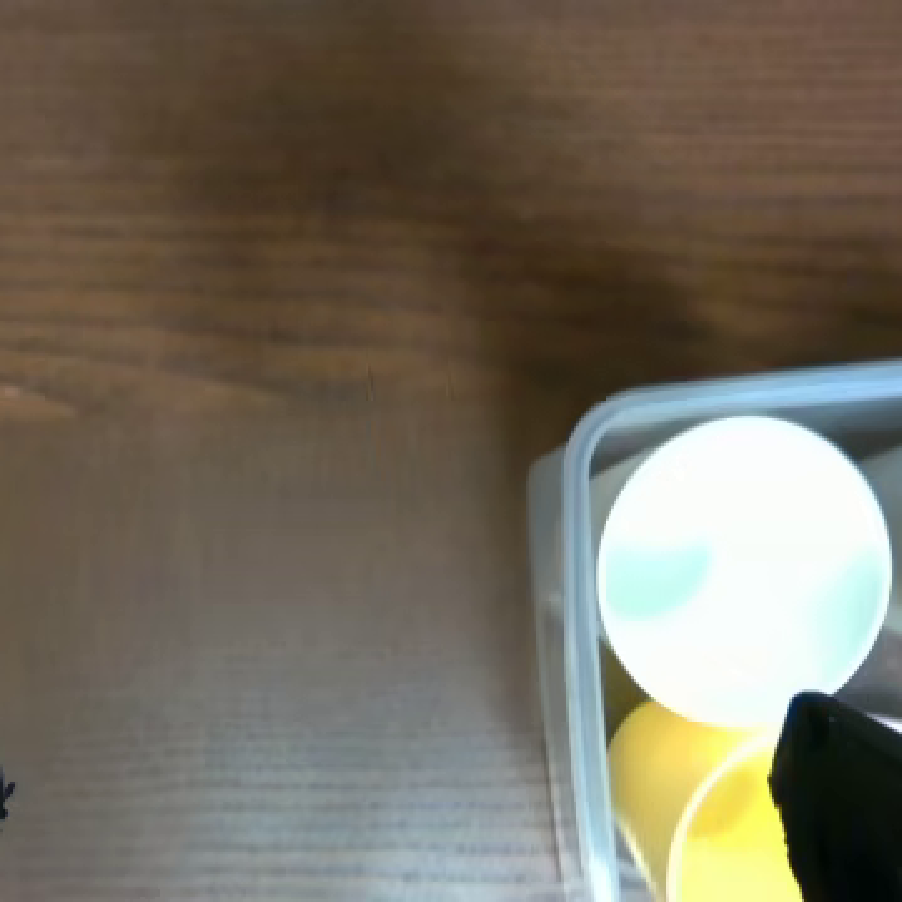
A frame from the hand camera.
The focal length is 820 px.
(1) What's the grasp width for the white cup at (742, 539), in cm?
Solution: 7.4 cm
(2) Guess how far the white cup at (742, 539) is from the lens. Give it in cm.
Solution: 21.4 cm
